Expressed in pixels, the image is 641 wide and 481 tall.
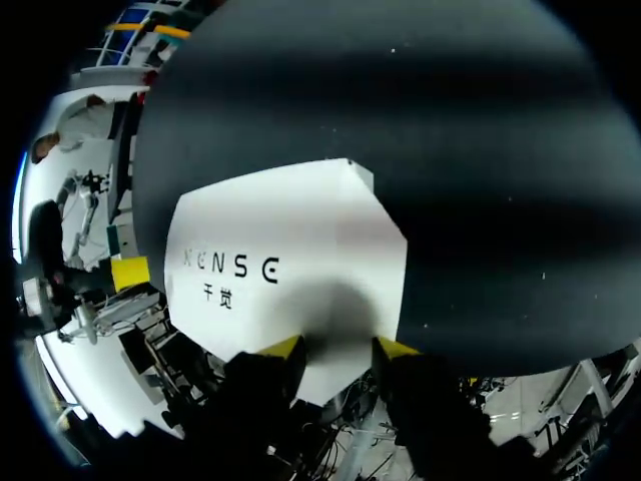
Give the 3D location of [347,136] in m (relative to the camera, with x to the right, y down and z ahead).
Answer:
(0.009, -0.088, 0.137)

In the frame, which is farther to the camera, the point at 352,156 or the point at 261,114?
the point at 261,114

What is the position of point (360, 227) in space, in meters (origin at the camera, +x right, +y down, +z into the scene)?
(0.014, -0.016, 0.117)

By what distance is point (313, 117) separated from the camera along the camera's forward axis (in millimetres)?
142

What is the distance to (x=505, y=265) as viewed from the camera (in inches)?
4.39

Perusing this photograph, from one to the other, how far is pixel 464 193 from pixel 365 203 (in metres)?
0.069

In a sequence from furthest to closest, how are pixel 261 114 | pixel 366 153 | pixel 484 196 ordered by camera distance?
pixel 261 114, pixel 366 153, pixel 484 196

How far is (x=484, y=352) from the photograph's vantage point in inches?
5.10

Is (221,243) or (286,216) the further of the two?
(221,243)

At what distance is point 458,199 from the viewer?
11.8 cm

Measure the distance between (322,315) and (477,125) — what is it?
16.5 centimetres

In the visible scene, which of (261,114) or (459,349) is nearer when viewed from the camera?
(459,349)

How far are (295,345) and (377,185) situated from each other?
0.113 metres

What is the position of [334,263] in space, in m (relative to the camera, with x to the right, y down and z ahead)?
(-0.001, 0.004, 0.119)

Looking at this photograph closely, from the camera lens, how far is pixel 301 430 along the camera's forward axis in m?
0.988

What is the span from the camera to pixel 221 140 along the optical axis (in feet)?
0.619

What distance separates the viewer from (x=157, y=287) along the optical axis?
39.5 centimetres

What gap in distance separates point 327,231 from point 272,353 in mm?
70

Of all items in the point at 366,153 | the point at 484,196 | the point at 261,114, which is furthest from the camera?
the point at 261,114

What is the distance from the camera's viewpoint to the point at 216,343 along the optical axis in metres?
0.167

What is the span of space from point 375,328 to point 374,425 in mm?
986

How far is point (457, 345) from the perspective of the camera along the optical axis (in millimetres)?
139

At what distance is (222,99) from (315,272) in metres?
0.246
